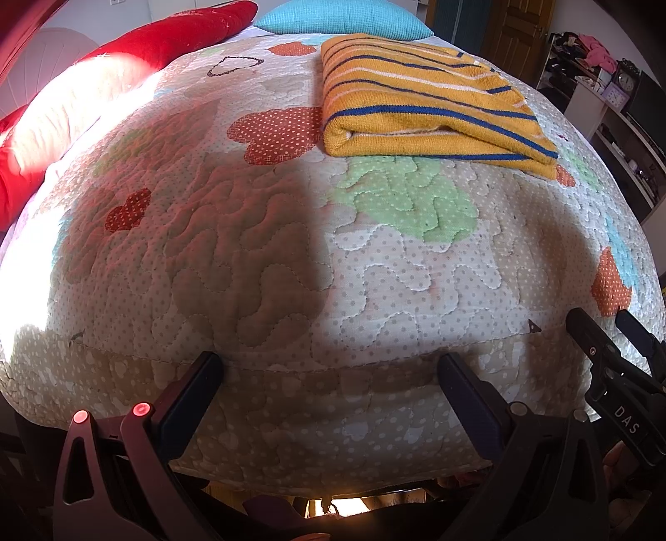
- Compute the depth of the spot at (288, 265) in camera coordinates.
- 117 mm
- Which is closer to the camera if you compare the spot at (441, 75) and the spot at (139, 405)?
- The spot at (139, 405)
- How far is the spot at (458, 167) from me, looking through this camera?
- 155 mm
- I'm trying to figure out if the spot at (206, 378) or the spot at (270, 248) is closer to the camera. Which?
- The spot at (206, 378)
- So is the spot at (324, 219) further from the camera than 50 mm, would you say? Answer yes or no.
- Yes
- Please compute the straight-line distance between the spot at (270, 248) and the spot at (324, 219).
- 32 mm
